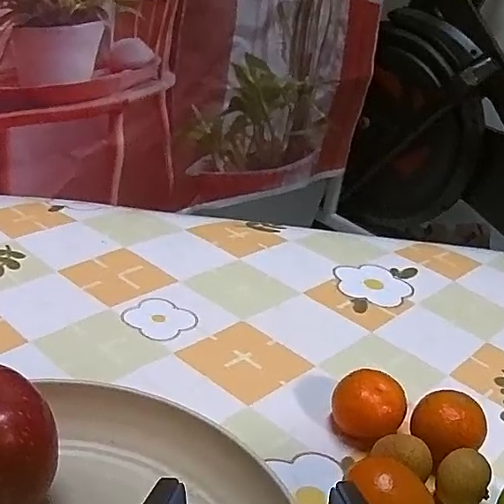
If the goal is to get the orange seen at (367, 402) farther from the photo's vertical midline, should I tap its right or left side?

left

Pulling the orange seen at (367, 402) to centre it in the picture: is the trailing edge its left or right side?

right

